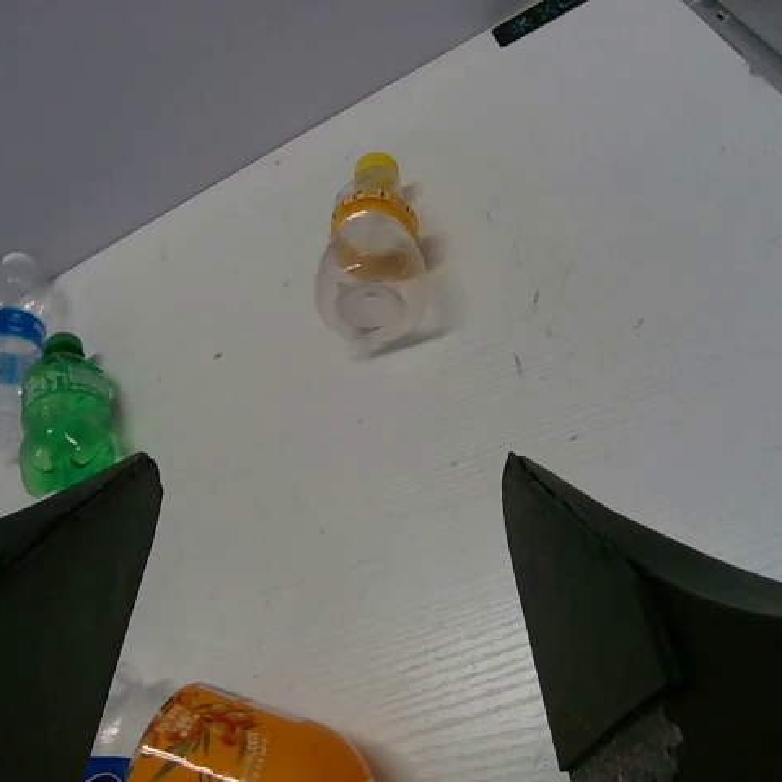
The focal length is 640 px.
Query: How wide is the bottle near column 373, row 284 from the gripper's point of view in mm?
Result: 57 mm
